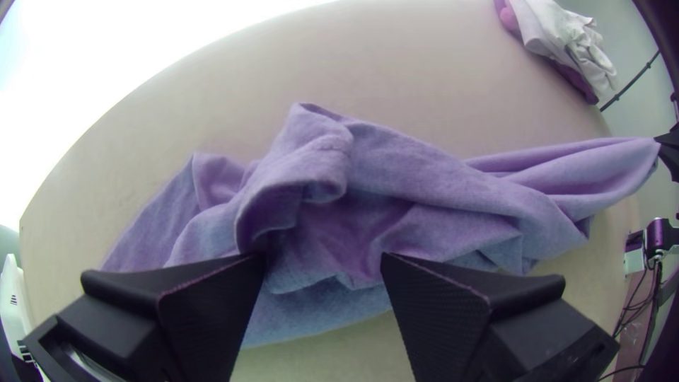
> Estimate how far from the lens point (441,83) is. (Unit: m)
0.218 metres
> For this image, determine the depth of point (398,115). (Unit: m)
0.201 metres
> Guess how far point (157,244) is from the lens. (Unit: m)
0.159 metres
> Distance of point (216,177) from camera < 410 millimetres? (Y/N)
Y
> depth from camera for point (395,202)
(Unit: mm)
122 millimetres
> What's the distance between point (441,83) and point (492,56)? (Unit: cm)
14.7 centimetres
